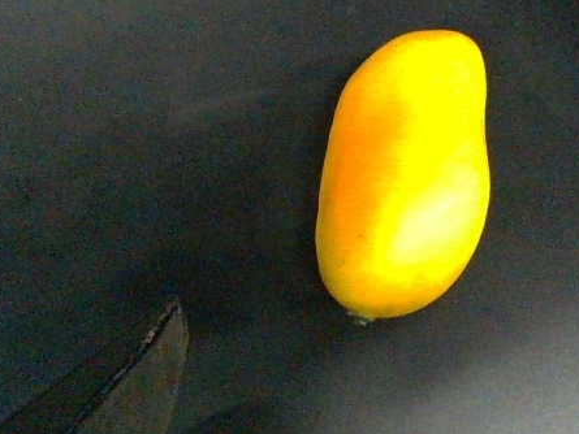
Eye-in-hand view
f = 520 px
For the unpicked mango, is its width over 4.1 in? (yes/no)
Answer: No
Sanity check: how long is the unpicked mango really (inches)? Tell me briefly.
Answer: Somewhere around 4.3 in.
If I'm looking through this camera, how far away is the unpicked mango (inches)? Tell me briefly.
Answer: Roughly 6.6 in.
